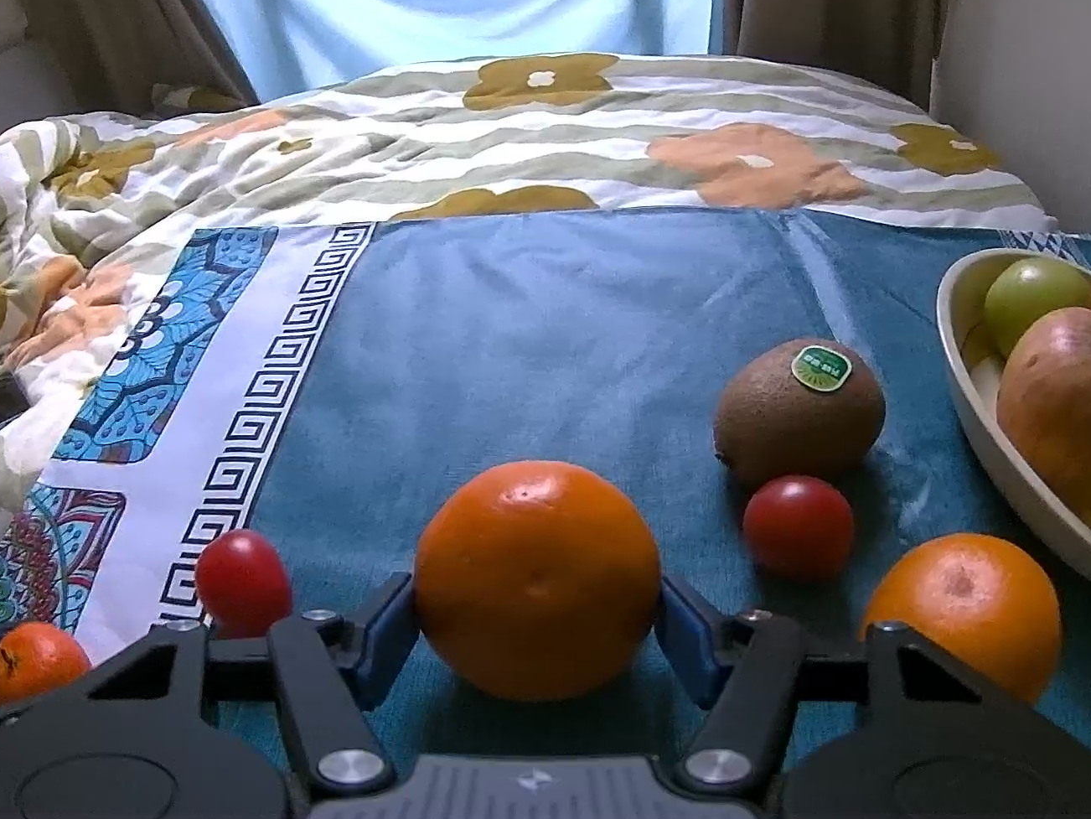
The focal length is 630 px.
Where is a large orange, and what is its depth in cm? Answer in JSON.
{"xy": [535, 578], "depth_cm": 11.9}
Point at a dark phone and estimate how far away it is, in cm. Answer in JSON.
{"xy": [0, 401], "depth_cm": 58.4}
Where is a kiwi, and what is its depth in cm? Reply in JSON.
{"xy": [777, 427], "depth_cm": 18.3}
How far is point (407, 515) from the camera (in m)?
0.209
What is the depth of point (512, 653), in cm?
12.2
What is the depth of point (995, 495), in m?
0.185
